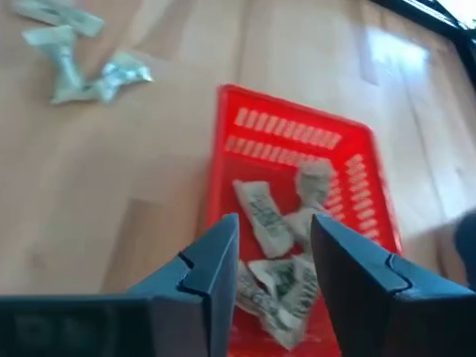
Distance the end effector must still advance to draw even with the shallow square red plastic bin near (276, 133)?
About 0.122 meters.
